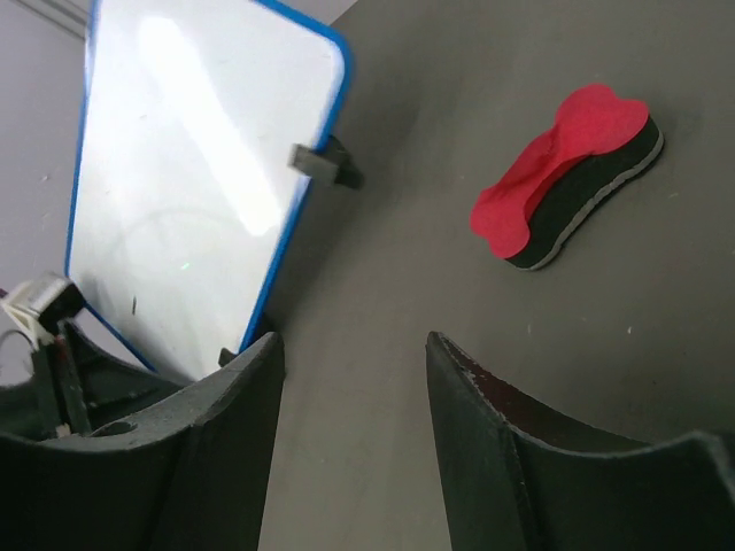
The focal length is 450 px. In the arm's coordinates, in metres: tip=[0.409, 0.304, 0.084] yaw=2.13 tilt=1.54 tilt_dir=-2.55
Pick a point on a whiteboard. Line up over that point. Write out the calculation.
Whiteboard: pixel (204, 92)
Where the gripper would land: (479, 393)
Gap right in the picture ~ -0.082 m
Gap up in the picture ~ 0.193 m
Picture right, in the arm's axes = (cos(yaw), sin(yaw)) = (cos(2.13), sin(2.13)) = (-0.531, 0.848)
Picture up, in the arm's axes = (-sin(yaw), cos(yaw)) = (-0.848, -0.531)
Move = gap right * picture right + gap up * picture up = -0.082 * (-0.531, 0.848) + 0.193 * (-0.848, -0.531) = (-0.120, -0.172) m
Target = tip + move = (0.409, 0.304) + (-0.120, -0.172) = (0.289, 0.132) m
Distance to move = sqrt((-0.120)**2 + (-0.172)**2) = 0.210 m
Lined up before the move (within 0.02 m)? 0.210 >= 0.02, so no
